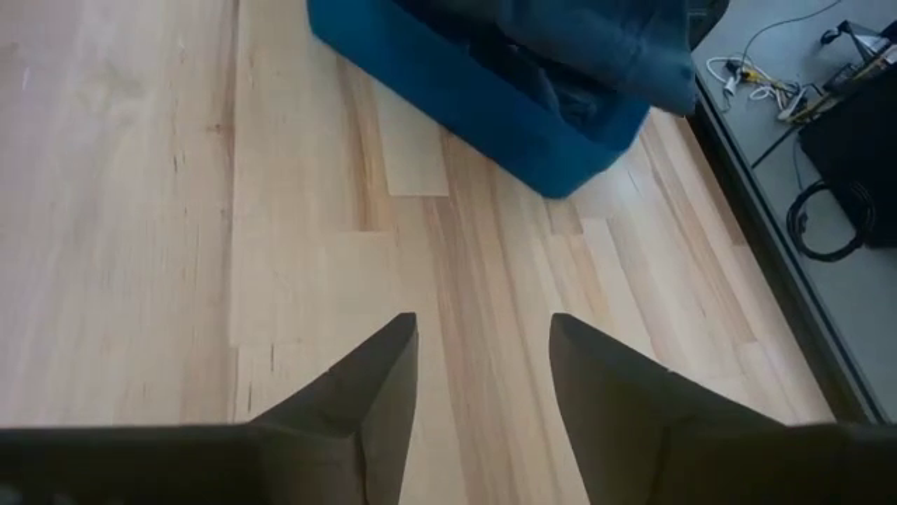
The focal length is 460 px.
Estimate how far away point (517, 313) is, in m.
0.282
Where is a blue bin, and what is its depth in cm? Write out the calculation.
Location: (374, 34)
Opposite edges: (323, 40), (617, 158)
Size in the image = sqrt((617 - 323)^2 + (158 - 40)^2) = 317 px
True size ≈ 22.8 cm
Depth = focal length * true size / size in the image = 460 * 22.8 / 317 = 33.1 cm
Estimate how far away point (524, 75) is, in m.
0.312
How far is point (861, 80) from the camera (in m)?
1.736
